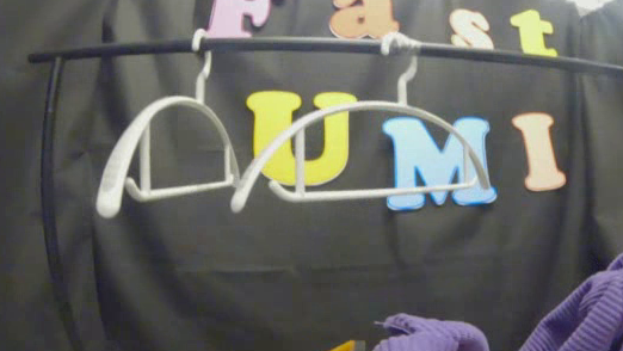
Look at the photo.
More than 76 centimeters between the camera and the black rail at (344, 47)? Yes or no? No
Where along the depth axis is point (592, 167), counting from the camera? 106.2 centimeters
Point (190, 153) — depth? 108.0 centimeters
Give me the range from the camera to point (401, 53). 39.4 centimeters
